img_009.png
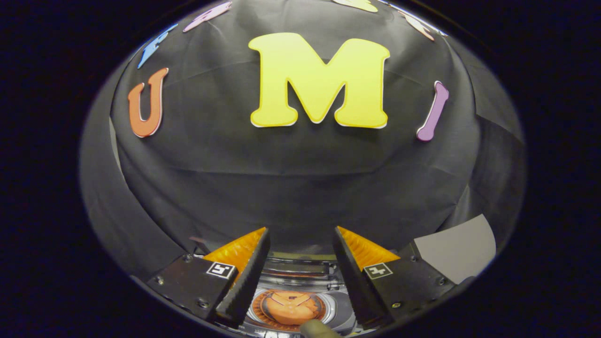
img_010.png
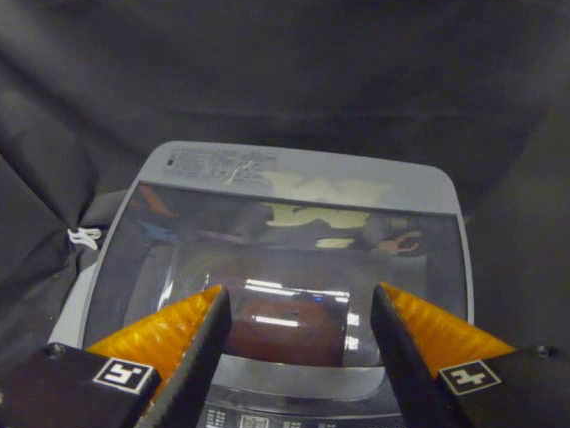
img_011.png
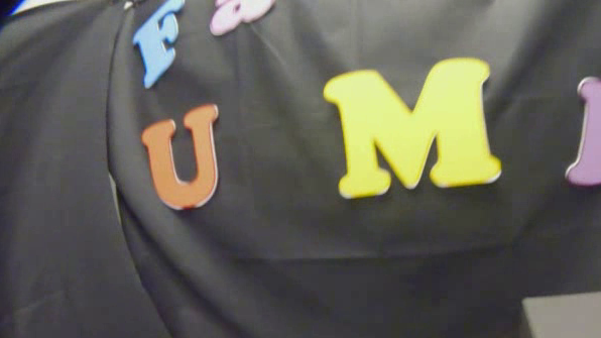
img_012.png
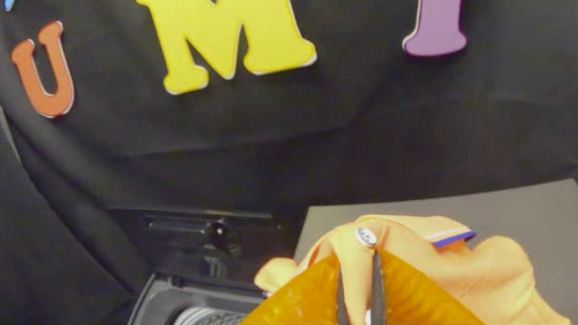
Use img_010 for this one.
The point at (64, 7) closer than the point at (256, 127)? Yep.
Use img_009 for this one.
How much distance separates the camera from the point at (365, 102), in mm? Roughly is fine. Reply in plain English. 302 mm from the camera.
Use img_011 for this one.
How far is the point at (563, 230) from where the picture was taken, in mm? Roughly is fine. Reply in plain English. Maybe 541 mm.
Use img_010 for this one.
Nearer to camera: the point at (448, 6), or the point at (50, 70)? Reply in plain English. Looks like the point at (448, 6).
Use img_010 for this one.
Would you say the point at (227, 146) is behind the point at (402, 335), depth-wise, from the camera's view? Yep.
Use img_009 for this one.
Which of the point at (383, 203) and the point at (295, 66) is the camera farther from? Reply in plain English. My answer is the point at (383, 203).
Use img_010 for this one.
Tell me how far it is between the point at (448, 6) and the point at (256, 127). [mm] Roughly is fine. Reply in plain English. Somewhere around 447 mm.
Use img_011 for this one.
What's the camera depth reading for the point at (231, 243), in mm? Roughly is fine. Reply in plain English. About 859 mm from the camera.
